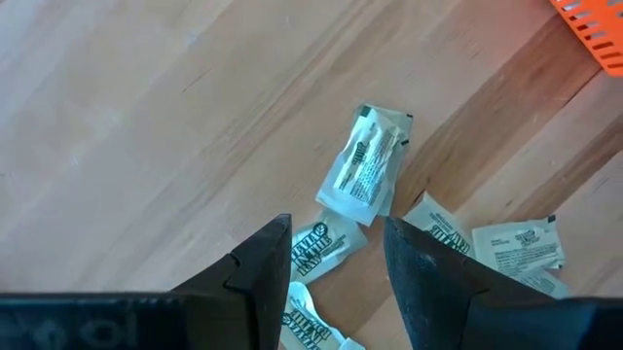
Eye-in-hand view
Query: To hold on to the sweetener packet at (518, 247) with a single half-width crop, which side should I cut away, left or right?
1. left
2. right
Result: 1. left
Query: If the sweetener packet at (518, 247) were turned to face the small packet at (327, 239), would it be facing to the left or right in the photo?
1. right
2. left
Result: 2. left
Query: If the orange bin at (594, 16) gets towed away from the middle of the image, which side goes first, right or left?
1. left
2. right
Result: 2. right
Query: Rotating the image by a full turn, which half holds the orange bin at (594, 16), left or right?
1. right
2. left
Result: 1. right
